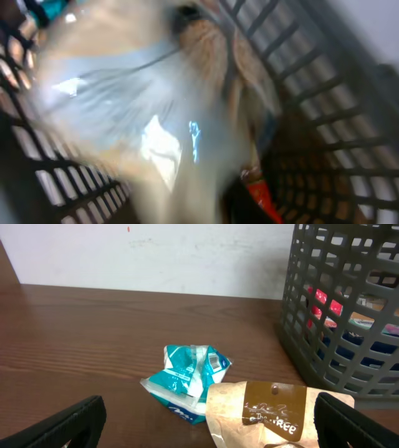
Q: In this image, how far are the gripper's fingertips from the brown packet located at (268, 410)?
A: 16.1 cm
